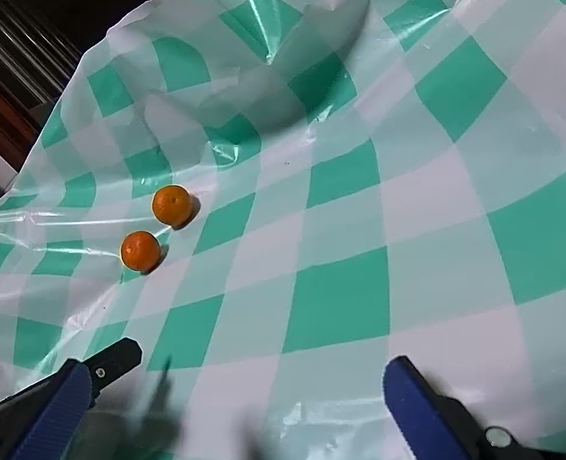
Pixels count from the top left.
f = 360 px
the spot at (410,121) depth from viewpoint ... 9.1 in
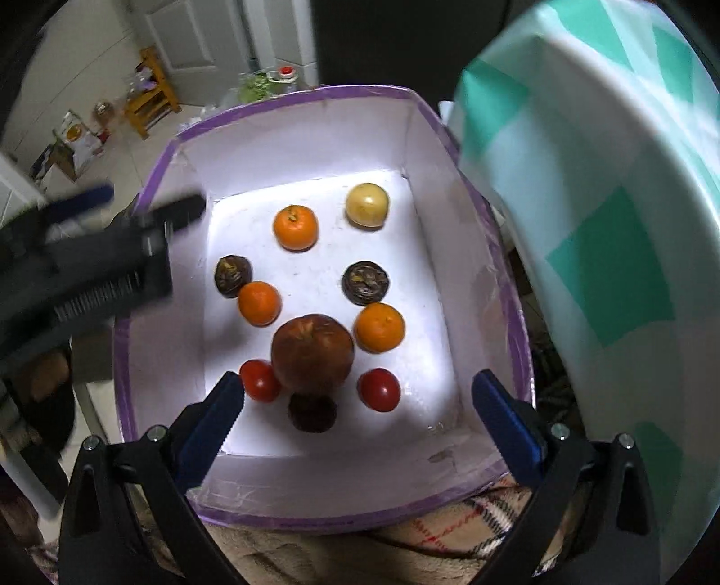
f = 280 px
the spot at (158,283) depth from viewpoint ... 2.9 in
